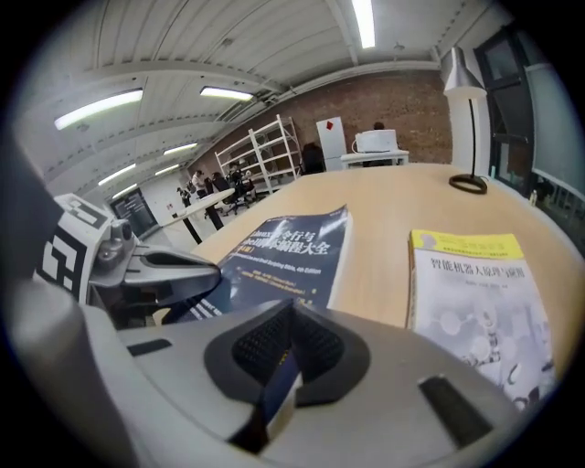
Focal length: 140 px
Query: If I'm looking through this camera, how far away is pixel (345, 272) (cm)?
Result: 17.0 centimetres
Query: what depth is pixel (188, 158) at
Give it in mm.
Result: 5340 millimetres
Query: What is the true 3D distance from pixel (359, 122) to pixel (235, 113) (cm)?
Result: 330.1 centimetres
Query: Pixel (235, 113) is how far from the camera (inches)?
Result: 118.2 inches
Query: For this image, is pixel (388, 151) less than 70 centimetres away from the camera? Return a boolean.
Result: false
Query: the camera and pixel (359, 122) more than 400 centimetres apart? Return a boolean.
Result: false
